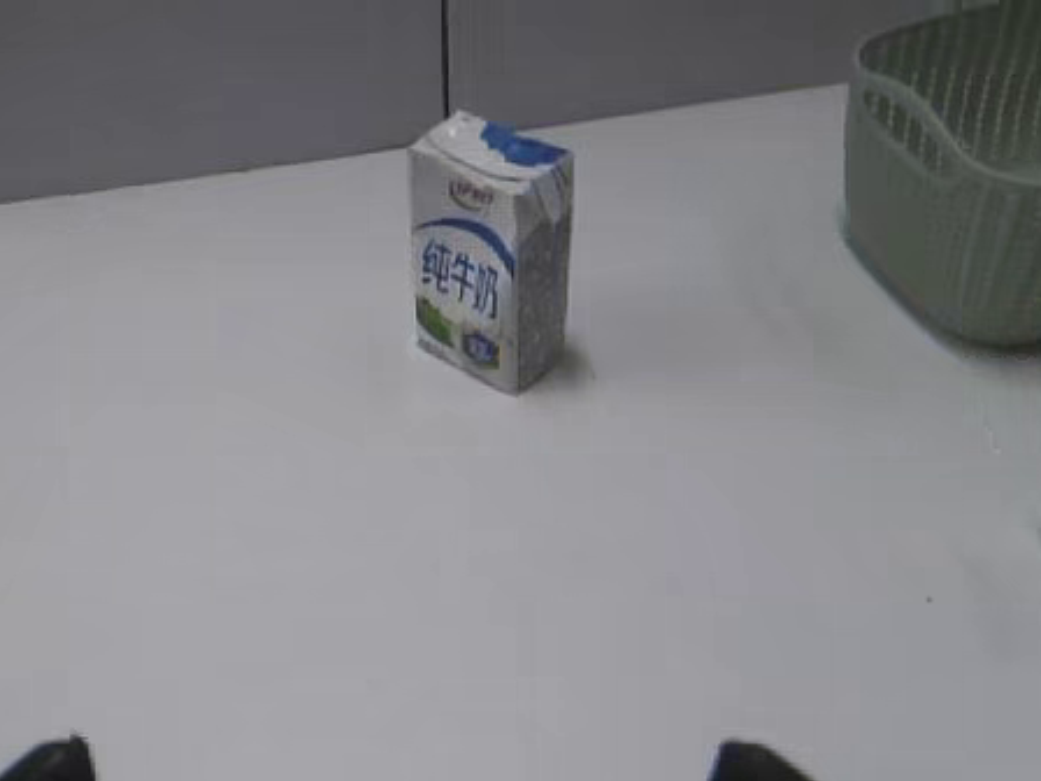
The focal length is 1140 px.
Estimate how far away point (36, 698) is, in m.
0.423
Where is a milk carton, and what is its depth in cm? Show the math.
Pixel: (489, 254)
Edge pixels: (490, 122), (490, 384)
Size in pixels = 384 - 122 = 262 px
True size ≈ 11.2 cm
Depth = focal length * true size / size in pixels = 1140 * 11.2 / 262 = 48.7 cm
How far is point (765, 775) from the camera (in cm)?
10.7
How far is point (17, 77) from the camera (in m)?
0.620
